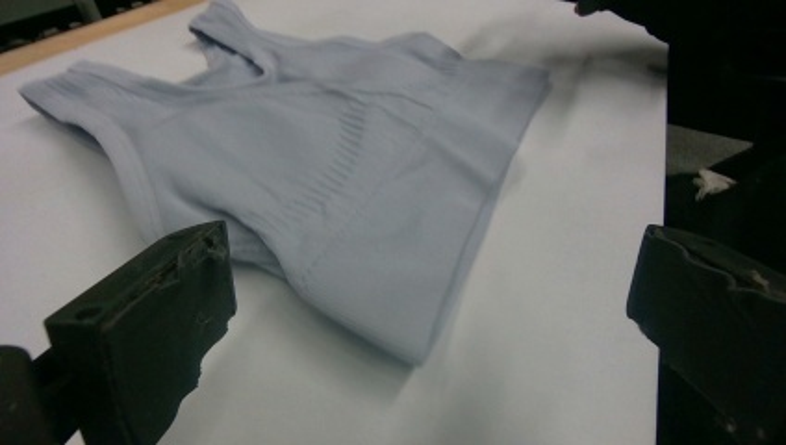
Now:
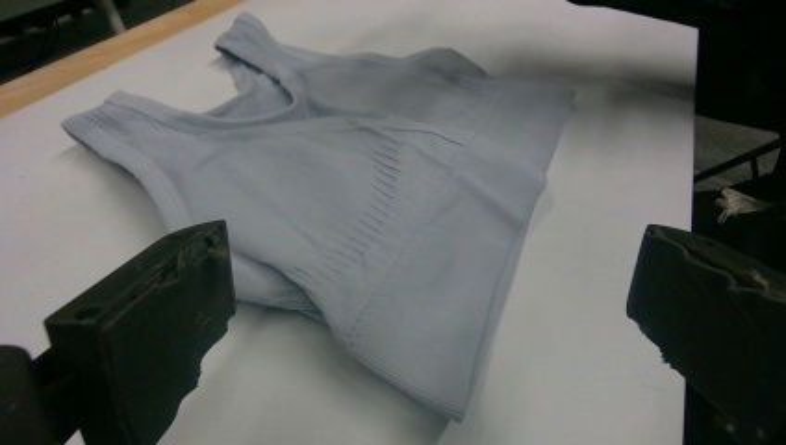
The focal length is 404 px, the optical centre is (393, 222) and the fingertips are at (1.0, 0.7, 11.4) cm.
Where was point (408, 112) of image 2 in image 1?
[379, 80]
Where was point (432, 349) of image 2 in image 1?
[392, 295]
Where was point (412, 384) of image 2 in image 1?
[368, 326]
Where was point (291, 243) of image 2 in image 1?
[249, 193]
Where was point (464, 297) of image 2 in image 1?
[430, 250]
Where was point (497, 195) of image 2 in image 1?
[467, 156]
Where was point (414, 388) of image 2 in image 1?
[369, 330]
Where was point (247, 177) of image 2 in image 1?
[208, 133]
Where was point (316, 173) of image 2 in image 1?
[280, 131]
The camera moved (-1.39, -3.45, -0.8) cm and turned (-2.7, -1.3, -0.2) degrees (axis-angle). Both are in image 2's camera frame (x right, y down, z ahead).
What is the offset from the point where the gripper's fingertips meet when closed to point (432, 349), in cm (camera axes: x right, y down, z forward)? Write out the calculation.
In image 1: (392, 295)
Lens distortion: small
Corrected for the turn = (392, 295) rotated by (2.7, 1.3, 0.2) degrees = (401, 276)
Shift in y = 276 - 349 = -73 px
Pixels from centre = 276 - 222 = 54 px
Depth = (focal length · move down - pixels from centre · move ahead) / shift = (404 · (-3.45) - 54 · (-0.8)) / (-73) = (-1393.8 - (-43.2)) / (-73) = -1350.6 / (-73) = 18.5 cm
Right of the camera = (x - centre x) · depth / focal length = (432 - 393) · 18.5 / 404 = 1.8 cm
Down from the camera = (y - centre y) · depth / focal length = (349 - 222) · 18.5 / 404 = 5.8 cm
Offset = (right, down, depth) - fingertips = (1.8, 5.8, 18.5) - (1.0, 0.7, 11.4) = (0.8, 5.1, 7.1) cm
Would the fingertips close on that exact spot? no
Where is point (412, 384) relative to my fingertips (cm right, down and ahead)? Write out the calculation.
In image 1: (368, 326)
Lens distortion: small
Corrected for the turn = (368, 326) rotated by (2.7, 1.3, 0.2) degrees = (377, 306)
Shift in y = 306 - 384 = -78 px
Pixels from centre = 306 - 222 = 84 px
Depth = (focal length · move down - pixels from centre · move ahead) / shift = (404 · (-3.45) - 84 · (-0.8)) / (-78) = (-1393.8 - (-67.2)) / (-78) = -1326.6 / (-78) = 17.0 cm
Right of the camera = (x - centre x) · depth / focal length = (412 - 393) · 17.0 / 404 = 0.8 cm
Down from the camera = (y - centre y) · depth / focal length = (384 - 222) · 17.0 / 404 = 6.8 cm
Offset = (right, down, depth) - fingertips = (0.8, 6.8, 17.0) - (1.0, 0.7, 11.4) = (-0.2, 6.1, 5.6) cm
Would the fingertips close on that exact spot? no
